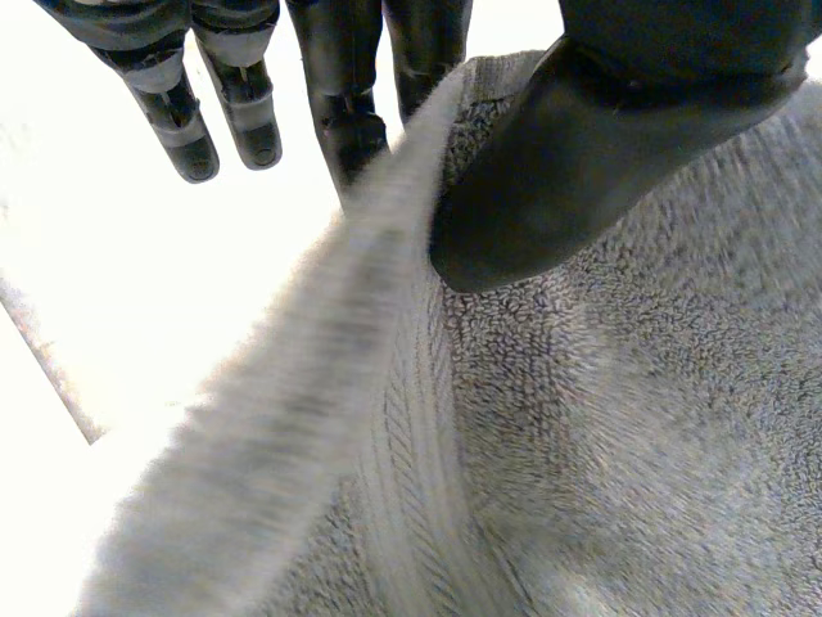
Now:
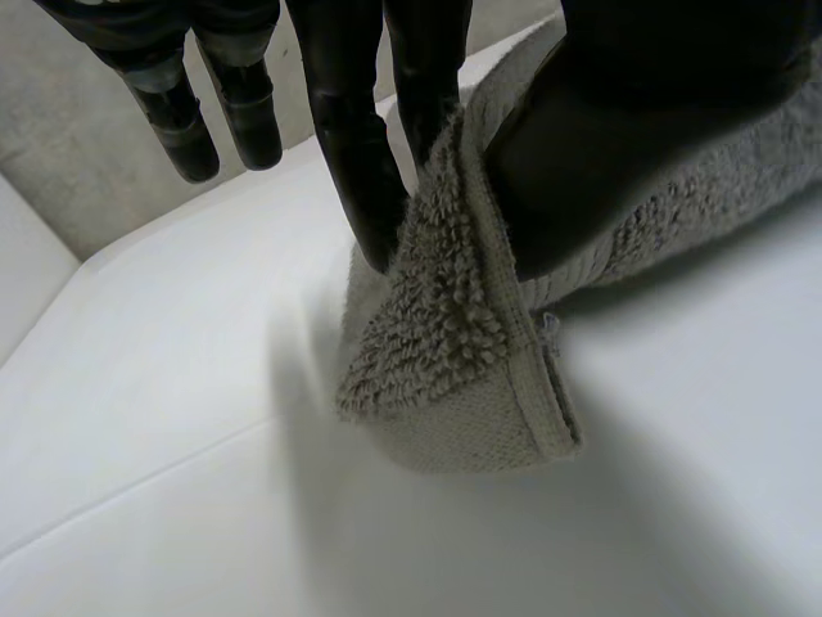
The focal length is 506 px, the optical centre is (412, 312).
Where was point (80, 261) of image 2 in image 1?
[87, 443]
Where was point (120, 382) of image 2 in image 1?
out of view
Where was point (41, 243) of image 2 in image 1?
[54, 428]
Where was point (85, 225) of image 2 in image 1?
[101, 408]
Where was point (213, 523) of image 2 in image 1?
out of view
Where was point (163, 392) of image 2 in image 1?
out of view
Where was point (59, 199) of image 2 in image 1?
[83, 383]
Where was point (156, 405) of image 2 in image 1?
out of view
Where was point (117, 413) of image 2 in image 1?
out of view
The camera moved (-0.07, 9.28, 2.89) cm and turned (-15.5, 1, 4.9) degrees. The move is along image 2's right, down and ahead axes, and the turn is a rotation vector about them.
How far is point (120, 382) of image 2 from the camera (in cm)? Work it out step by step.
Match in image 1: out of view, so can't triangulate
Depth by eye ≈ 31.2 cm
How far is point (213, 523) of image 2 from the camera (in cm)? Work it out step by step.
Match in image 1: out of view, so can't triangulate
Depth by eye ≈ 19.1 cm
